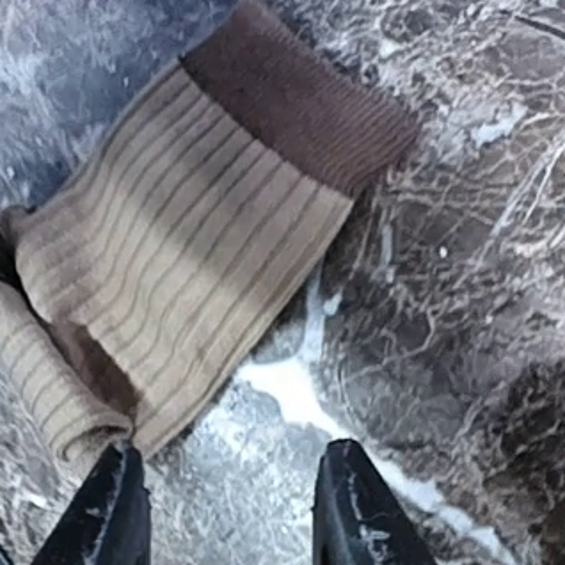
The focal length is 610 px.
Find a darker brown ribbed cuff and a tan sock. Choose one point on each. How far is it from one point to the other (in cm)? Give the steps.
Darker brown ribbed cuff: pixel (333, 128), depth ≈ 15.7 cm
Tan sock: pixel (159, 267), depth ≈ 16.2 cm
Gap across the image ≈ 5.9 cm
Depth gap = 16.2 - 15.7 = 0.5 cm
Total distance = sqrt(gap across the image^2 + depth gap^2) = sqrt(5.9^2 + 0.5^2) = 5.9 cm
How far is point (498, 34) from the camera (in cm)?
14.2
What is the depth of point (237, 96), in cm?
16.8
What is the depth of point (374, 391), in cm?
14.1
